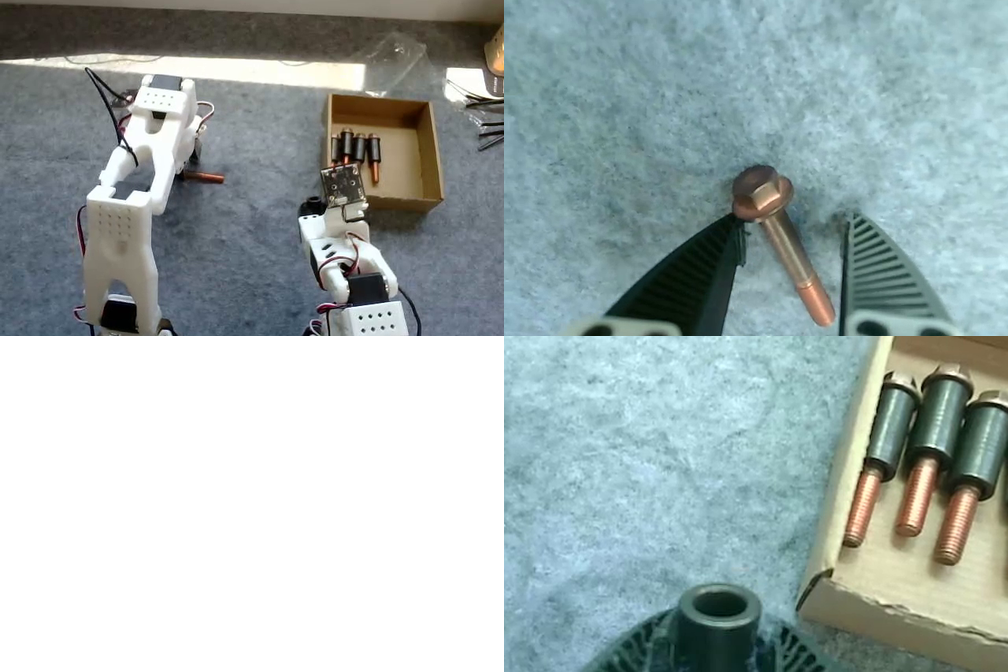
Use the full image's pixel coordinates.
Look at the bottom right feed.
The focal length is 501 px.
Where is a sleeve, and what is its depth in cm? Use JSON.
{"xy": [715, 663], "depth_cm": 11.1}
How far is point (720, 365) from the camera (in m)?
0.222
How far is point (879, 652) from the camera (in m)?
0.177
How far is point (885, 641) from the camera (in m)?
0.172
